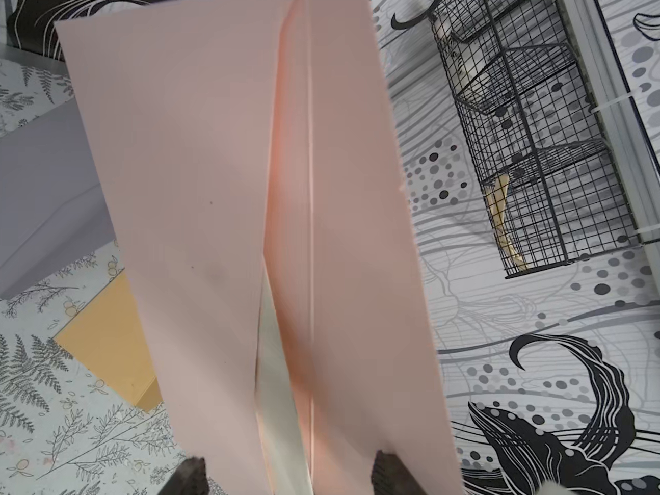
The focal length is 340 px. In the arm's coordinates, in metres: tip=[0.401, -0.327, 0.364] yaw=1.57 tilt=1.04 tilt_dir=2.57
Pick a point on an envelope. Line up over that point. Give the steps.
Envelope: pixel (9, 213)
Spot straight below the gripper: (47, 428)
Gap right in the picture ≈ -0.072 m
Gap up in the picture ≈ 0.195 m
Picture right, in the arm's axes = (cos(yaw), sin(yaw)) = (cos(1.57), sin(1.57)) = (0.001, 1.000)
Picture up, in the arm's axes = (-sin(yaw), cos(yaw)) = (-1.000, 0.001)
Move = gap right × picture right + gap up × picture up = -0.072 × (0.001, 1.000) + 0.195 × (-1.000, 0.001) = (-0.195, -0.072) m
Target = tip + move = (0.401, -0.327) + (-0.195, -0.072) = (0.206, -0.399) m
Length of the move = √((-0.195)² + (-0.072)²) = 0.208 m
Lined up already (within 0.02 m)? 0.208 ≥ 0.02, so no
